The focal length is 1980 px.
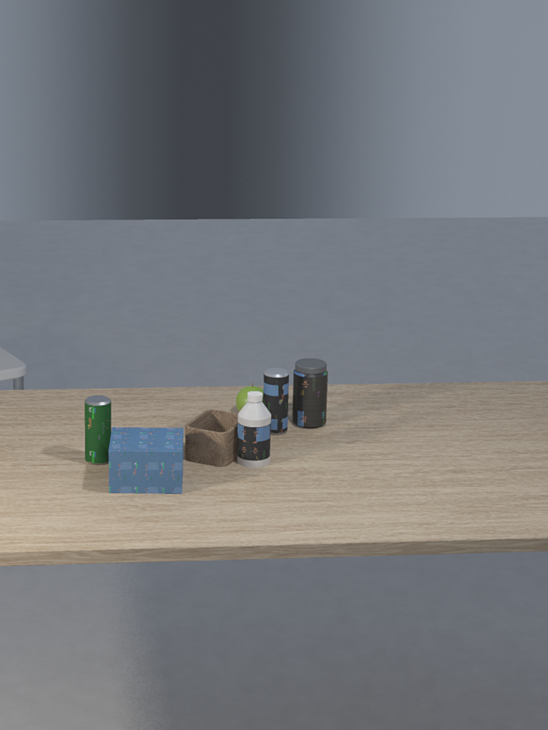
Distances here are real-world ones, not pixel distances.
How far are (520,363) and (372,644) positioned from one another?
2243 millimetres

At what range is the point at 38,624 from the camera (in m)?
4.806

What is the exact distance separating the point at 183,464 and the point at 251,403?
0.187 metres

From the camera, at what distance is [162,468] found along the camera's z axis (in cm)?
382.3

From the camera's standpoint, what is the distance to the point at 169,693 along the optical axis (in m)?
4.490

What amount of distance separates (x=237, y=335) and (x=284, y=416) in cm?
287.5

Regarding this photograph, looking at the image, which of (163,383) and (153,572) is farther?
(163,383)

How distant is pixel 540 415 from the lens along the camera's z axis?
4.311m

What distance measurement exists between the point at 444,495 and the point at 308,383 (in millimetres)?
449

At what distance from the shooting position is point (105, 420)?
12.944 ft

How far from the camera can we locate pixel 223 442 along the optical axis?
3.965 meters

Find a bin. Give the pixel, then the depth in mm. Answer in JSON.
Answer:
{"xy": [212, 438], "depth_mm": 3968}

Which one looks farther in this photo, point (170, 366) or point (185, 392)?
point (170, 366)

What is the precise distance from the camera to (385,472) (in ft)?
13.043

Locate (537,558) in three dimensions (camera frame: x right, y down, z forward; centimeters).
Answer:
(70.0, 51.4, 524.9)

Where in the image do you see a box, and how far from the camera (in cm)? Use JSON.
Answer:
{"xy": [145, 460], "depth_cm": 381.7}

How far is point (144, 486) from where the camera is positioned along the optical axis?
3.834 m

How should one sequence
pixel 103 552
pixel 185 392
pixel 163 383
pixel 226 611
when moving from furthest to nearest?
1. pixel 163 383
2. pixel 226 611
3. pixel 185 392
4. pixel 103 552

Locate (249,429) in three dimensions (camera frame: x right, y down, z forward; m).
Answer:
(-0.049, 0.129, 3.957)
